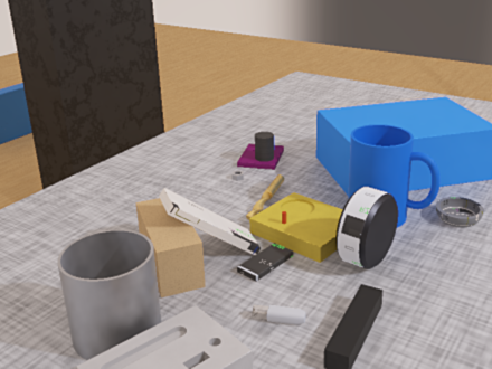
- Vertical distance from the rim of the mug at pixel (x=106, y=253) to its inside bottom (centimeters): 8.5 cm
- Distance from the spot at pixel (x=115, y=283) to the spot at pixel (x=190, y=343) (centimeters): 8.1 cm
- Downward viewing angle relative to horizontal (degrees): 26 degrees
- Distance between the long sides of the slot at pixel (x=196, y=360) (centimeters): 1.0 cm
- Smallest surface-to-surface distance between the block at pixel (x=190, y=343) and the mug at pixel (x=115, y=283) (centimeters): 1.0 cm
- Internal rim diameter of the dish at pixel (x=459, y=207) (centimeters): 4.8 cm
